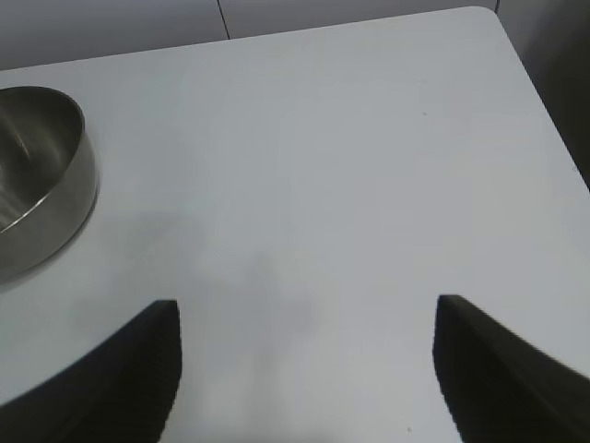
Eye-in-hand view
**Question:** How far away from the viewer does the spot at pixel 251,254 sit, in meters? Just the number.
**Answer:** 0.393

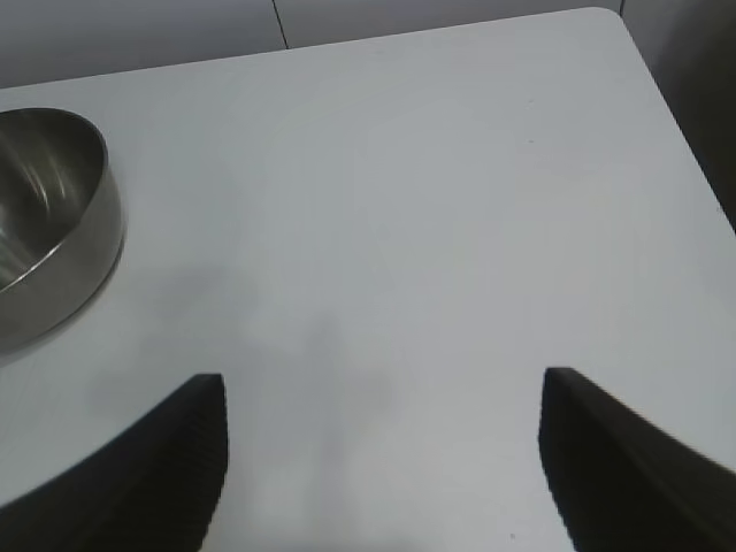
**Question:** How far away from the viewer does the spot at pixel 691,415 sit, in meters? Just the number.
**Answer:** 0.323

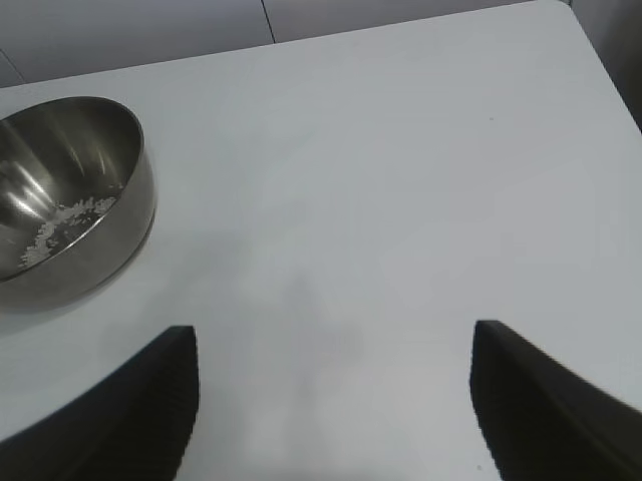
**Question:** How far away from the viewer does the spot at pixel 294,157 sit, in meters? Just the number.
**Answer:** 0.482

